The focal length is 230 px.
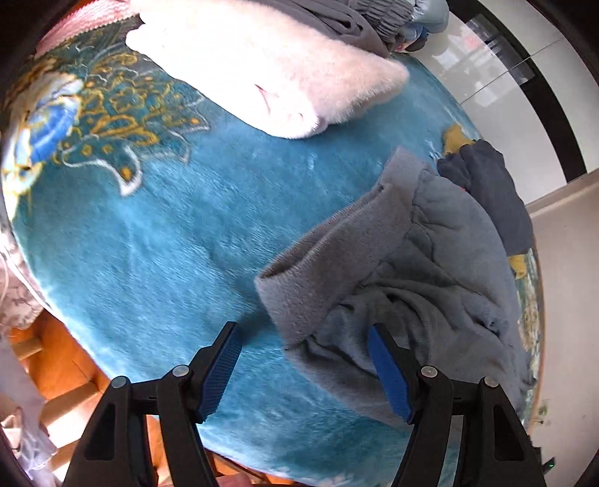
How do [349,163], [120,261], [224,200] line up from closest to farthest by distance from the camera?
[120,261]
[224,200]
[349,163]

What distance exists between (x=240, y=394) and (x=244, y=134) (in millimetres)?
178

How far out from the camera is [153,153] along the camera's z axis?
0.384ft

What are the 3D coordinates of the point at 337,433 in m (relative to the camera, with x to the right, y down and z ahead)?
(0.024, 0.118, 0.124)

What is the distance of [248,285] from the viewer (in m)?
0.128

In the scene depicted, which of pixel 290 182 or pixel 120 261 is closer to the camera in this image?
pixel 120 261

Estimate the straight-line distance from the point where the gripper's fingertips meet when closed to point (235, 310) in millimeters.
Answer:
39

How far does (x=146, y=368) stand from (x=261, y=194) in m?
0.128

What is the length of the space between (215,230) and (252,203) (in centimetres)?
3.1

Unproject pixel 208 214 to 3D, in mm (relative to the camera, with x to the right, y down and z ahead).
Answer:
(-56, -28, 127)

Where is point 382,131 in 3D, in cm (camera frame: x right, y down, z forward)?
(10.4, -16.9, 25.1)

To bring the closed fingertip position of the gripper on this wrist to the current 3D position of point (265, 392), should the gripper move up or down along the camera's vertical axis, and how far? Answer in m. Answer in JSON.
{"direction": "down", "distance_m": 0.040}

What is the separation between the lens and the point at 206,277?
11.8 centimetres

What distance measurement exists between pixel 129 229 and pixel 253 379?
110mm

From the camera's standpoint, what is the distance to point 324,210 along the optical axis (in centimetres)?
16.7

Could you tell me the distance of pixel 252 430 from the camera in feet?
0.344

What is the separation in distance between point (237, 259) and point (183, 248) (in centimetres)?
3.2

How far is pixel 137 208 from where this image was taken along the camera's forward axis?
0.107m

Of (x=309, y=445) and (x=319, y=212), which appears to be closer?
(x=309, y=445)

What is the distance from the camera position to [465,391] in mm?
59

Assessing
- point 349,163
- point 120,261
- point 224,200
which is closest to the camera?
point 120,261

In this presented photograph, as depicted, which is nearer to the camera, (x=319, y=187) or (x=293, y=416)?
(x=293, y=416)

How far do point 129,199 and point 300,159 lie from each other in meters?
0.129

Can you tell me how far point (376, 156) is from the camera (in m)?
0.222

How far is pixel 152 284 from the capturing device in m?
0.104

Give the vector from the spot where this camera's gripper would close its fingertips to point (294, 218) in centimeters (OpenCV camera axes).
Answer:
(-0.5, -6.4, 2.2)

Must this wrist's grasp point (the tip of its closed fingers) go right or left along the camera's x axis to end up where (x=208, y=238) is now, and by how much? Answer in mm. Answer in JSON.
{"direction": "left", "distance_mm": 54}
